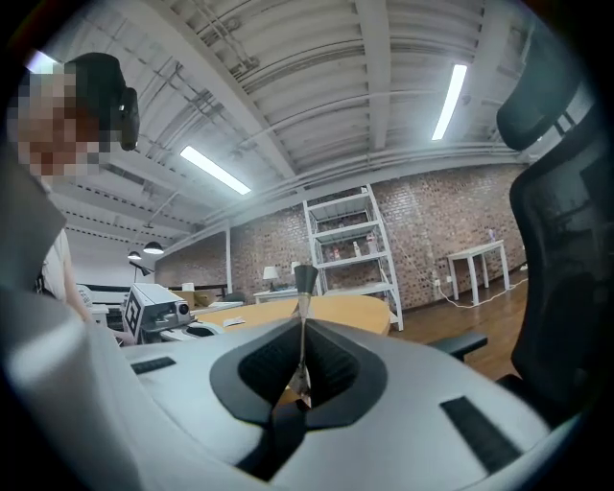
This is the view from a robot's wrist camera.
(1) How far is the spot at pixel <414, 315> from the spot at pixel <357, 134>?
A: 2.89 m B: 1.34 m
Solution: A
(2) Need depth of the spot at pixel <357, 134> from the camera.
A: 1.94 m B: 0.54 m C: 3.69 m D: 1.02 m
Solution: A
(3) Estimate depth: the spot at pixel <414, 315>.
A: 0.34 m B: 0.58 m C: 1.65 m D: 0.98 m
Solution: C
